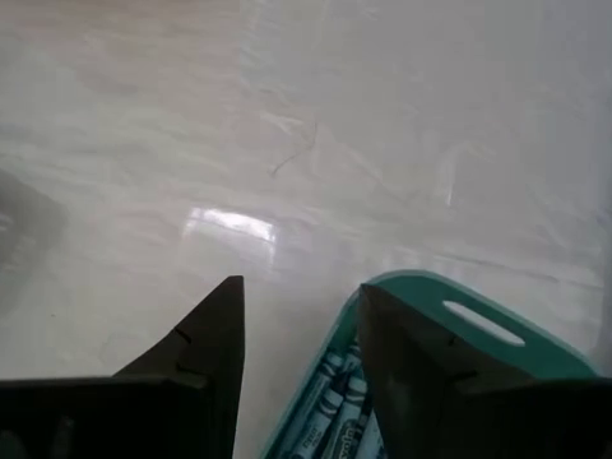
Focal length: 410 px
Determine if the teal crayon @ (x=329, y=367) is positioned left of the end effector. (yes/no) No.
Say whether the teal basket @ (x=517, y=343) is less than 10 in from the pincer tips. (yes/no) Yes.
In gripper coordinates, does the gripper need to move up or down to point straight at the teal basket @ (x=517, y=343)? down
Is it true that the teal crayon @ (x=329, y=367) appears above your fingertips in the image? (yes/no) No.
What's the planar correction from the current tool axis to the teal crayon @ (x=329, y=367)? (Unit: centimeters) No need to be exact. right: 2, down: 7
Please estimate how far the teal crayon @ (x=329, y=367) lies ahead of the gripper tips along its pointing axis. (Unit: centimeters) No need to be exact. 6
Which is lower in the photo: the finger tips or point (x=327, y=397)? Point (x=327, y=397).
